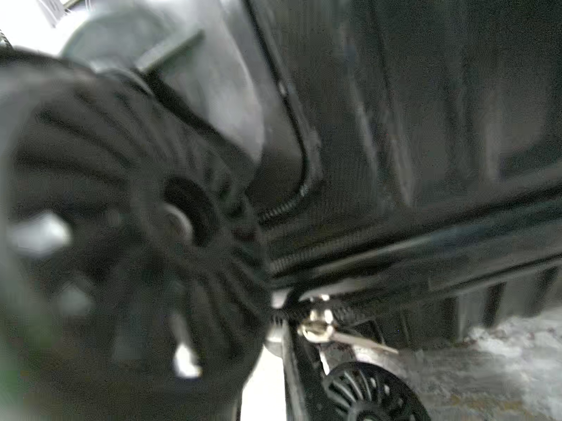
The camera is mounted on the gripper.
how far between the spot at (299, 391) and the spot at (478, 347)
Measure in centimeters. Approximately 11.9 cm.
distance from the spot at (487, 334) to the spot at (469, 15)? Measure in centimeters. Approximately 15.8 cm.
Going by depth from the camera, is the spot at (469, 15) the nearer one relative to the spot at (487, 334)? True or false? True.
Between the spot at (424, 348) and the spot at (468, 374), what's the distance? Measure in centimeters. Approximately 2.1 cm.
